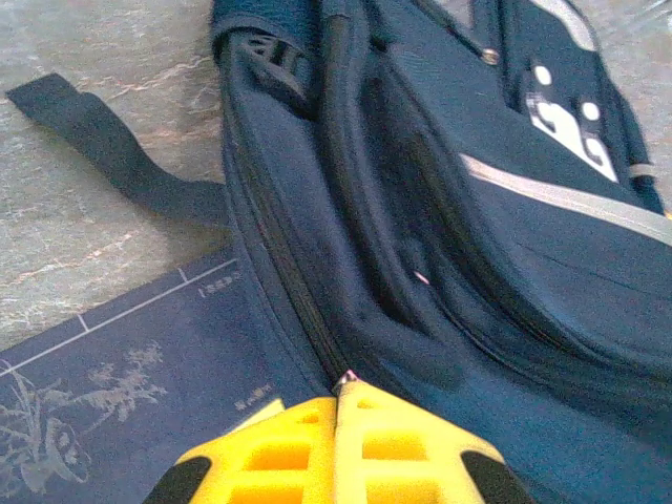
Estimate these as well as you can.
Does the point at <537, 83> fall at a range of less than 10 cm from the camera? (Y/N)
N.

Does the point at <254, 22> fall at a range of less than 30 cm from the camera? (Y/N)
Y.

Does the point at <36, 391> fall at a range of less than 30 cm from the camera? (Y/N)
Y.

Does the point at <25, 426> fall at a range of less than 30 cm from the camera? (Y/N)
Y.

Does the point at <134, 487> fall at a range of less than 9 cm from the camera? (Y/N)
N.

